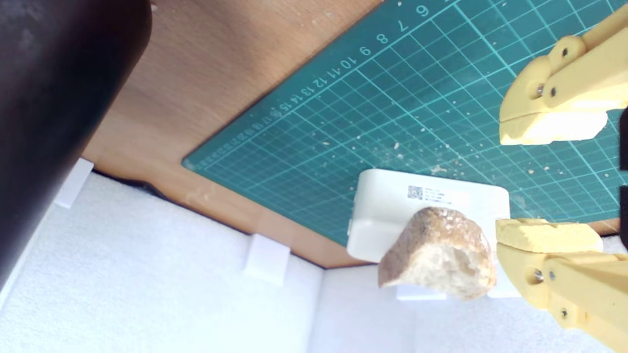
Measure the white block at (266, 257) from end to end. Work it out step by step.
Physical size ~ 6.7 cm
Edge pixels: (262, 279), (271, 239)
Apparent size = sqrt((271 - 262)**2 + (279 - 239)**2) = 41 px
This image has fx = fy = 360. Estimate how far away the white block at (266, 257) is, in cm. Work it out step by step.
Depth = focal length * physical size / apparent size = 360 * 6.7 / 41 = 58.8 cm
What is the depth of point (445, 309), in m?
0.498
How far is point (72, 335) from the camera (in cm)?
44.2
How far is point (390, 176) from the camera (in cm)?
34.8
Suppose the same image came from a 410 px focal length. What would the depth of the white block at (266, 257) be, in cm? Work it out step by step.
Depth = focal length * physical size / apparent size = 410 * 6.7 / 41 = 67.0 cm
